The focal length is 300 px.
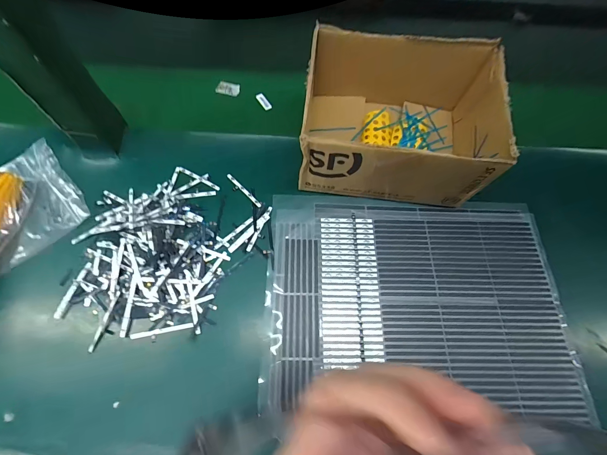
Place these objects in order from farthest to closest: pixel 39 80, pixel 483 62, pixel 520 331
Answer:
pixel 483 62 → pixel 520 331 → pixel 39 80

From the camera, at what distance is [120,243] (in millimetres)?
325

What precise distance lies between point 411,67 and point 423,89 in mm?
45

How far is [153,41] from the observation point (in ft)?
2.376

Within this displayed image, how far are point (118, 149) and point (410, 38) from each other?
36.5 centimetres

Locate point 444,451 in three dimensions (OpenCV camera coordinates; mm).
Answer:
(44, 70, 94)

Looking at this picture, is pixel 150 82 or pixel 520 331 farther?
pixel 150 82

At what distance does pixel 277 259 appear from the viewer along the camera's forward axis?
0.333 m

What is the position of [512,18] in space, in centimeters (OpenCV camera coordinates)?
(38.1, -38.2, 54.9)

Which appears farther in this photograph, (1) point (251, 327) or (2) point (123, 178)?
(2) point (123, 178)

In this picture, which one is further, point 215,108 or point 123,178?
point 215,108

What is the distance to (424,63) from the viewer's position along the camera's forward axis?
35.9cm

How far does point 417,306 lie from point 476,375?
8.0 centimetres

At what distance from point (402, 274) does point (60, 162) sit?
0.426 meters

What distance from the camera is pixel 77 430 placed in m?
0.265

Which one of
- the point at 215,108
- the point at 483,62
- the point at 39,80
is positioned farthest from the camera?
the point at 215,108

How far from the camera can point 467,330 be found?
306 millimetres

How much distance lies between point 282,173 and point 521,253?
0.295 m

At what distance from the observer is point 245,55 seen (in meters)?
0.768

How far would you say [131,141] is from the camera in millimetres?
387

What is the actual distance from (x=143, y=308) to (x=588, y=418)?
435 millimetres

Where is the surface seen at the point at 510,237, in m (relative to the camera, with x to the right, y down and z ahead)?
(0.239, 0.011, 0.348)

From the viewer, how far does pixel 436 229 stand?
13.84 inches
